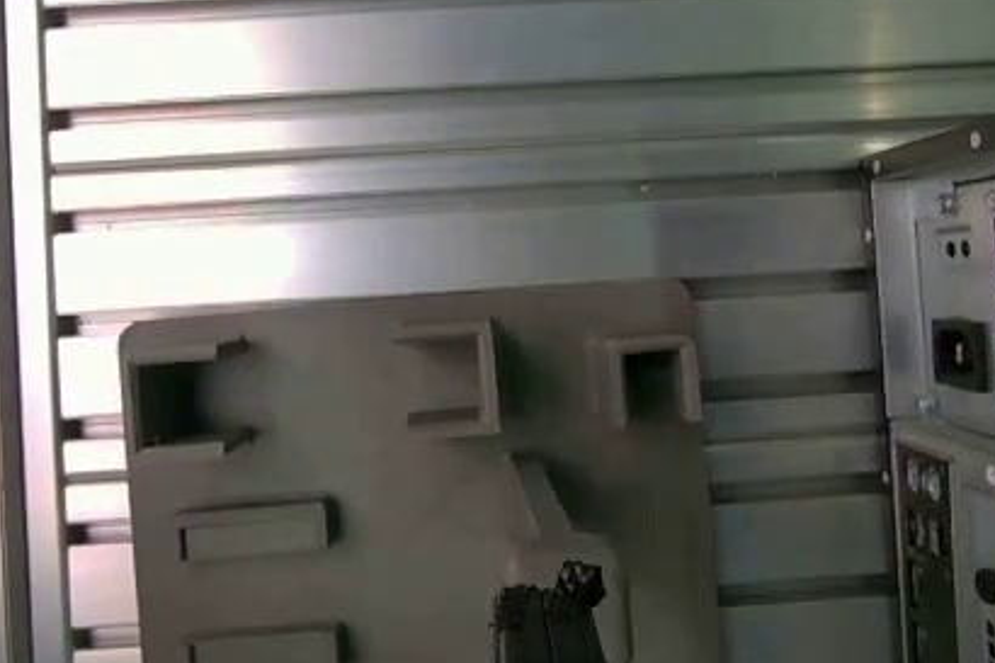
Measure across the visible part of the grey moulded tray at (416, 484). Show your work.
Actual span ≈ 21.8 cm
Edges: (135, 533), (711, 492)
Span in pixels = √((711 − 135)² + (533 − 492)²) = 577 px
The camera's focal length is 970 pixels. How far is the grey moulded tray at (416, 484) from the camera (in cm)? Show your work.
Depth = focal length × actual span / span in pixels = 970 × 21.8 / 577 = 36.6 cm
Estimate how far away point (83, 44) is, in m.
0.372
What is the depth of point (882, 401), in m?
0.374
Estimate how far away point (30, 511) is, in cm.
36.6
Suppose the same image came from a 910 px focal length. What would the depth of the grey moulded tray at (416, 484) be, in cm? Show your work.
Depth = focal length × actual span / span in pixels = 910 × 21.8 / 577 = 34.4 cm
